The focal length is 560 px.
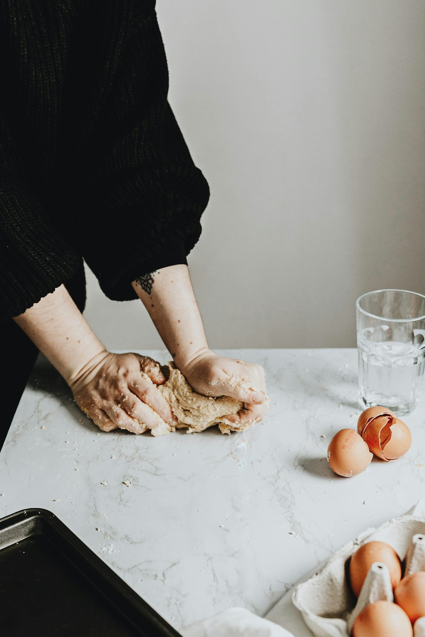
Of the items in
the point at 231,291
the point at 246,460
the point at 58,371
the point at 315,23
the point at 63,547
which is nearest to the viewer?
the point at 63,547

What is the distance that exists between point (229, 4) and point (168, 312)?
0.99 meters

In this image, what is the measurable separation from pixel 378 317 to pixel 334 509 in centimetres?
29

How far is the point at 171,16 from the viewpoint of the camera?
1.49 metres

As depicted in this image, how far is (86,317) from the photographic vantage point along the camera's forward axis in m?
1.92

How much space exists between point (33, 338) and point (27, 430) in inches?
5.7

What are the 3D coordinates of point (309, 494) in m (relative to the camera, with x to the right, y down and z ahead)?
(0.12, 0.22, 0.69)

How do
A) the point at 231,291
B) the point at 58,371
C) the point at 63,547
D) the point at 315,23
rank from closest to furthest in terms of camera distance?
the point at 63,547 < the point at 58,371 < the point at 315,23 < the point at 231,291

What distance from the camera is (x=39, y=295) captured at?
799 millimetres

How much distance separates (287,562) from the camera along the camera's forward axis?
1.97 ft

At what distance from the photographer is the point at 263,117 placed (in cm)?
157

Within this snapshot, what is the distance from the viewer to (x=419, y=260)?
1.71 m

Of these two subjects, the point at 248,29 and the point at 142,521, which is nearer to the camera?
the point at 142,521

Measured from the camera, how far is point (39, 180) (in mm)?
941

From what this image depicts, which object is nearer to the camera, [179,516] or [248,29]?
[179,516]

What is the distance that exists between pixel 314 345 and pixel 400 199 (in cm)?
55

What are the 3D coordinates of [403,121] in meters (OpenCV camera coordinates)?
(0.53, -0.55, 1.54)

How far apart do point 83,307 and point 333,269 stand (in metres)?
0.90

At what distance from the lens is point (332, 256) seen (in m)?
1.74

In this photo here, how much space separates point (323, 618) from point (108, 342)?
5.11ft

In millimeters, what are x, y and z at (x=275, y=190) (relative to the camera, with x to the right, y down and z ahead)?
(187, -381, 1662)

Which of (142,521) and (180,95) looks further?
(180,95)

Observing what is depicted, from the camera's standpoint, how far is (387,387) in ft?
2.79
